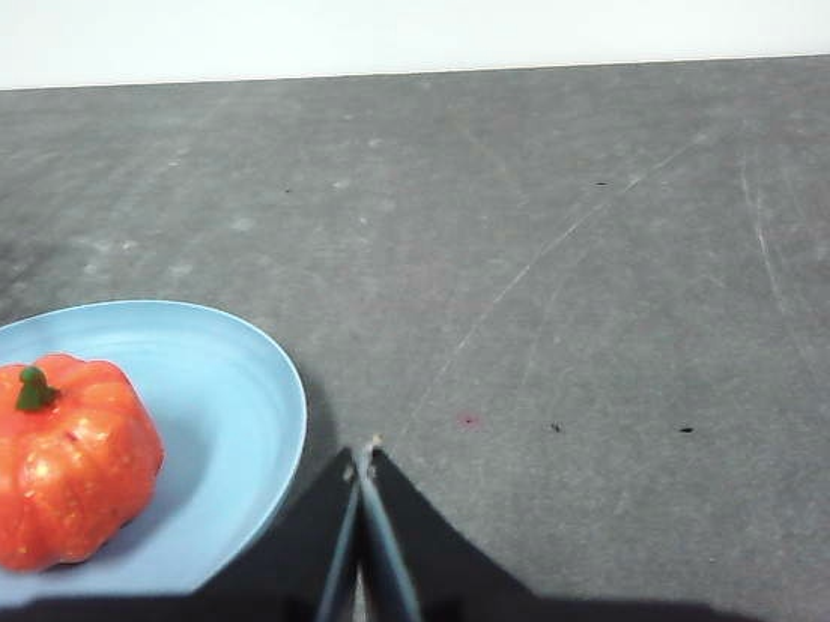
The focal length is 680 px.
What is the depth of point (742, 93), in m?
0.591
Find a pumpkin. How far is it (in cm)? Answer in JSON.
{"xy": [42, 460], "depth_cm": 22.3}
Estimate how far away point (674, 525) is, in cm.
24.9
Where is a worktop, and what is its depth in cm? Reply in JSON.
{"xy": [590, 277], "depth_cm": 38.1}
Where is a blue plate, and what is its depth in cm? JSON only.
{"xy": [236, 412], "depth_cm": 30.8}
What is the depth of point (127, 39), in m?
0.735
